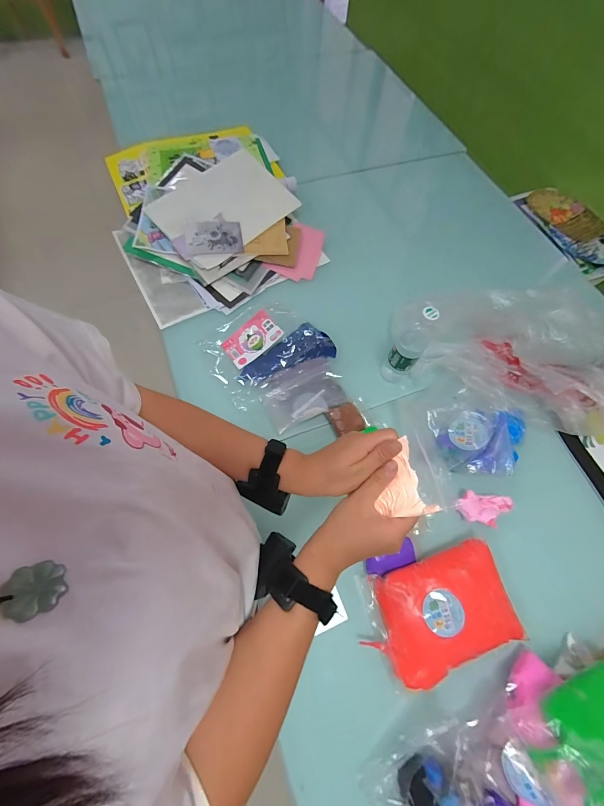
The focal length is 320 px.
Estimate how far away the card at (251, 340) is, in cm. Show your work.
Opposite edges: (229, 359), (274, 321)
Physical size ≈ 14.4 cm
Size in the image = sqrt((274 - 229)^2 + (359 - 321)^2) = 59 px
Distance from the camera = focal length * physical size / size in the image = 320 * 14.4 / 59 = 78.1 cm
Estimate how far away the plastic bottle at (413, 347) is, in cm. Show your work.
Opposite edges: (422, 304), (391, 382)
Physical size ≈ 18.5 cm
Size in the image = sqrt((422 - 391)^2 + (382 - 304)^2) = 84 px
Distance from the camera = focal length * physical size / size in the image = 320 * 18.5 / 84 = 70.5 cm
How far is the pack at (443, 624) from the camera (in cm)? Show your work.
Opposite edges: (359, 644), (503, 584)
Physical size ≈ 28.3 cm
Size in the image = sqrt((503 - 359)^2 + (644 - 584)^2) = 156 px
Distance from the camera = focal length * physical size / size in the image = 320 * 28.3 / 156 = 58.1 cm
